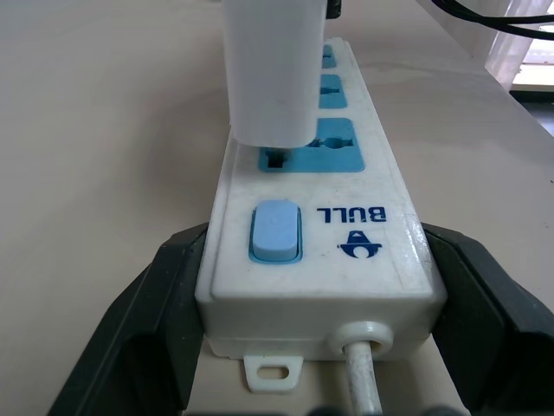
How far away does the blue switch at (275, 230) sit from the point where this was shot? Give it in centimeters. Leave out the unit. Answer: 8.2
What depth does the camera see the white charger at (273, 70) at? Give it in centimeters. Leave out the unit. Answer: 6.7
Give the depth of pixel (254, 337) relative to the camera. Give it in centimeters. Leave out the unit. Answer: 8.4
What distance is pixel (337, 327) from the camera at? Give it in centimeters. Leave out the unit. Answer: 8.0
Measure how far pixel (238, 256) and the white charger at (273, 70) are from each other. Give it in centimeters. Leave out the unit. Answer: 4.1
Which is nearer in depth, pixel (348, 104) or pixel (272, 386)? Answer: pixel (272, 386)
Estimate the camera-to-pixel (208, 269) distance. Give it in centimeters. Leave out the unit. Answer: 7.8
